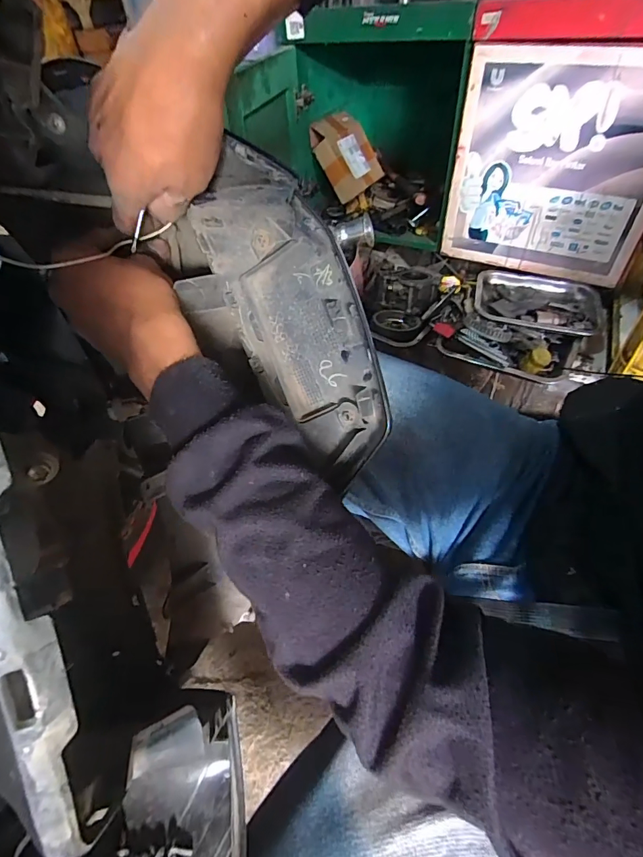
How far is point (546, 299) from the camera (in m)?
0.913
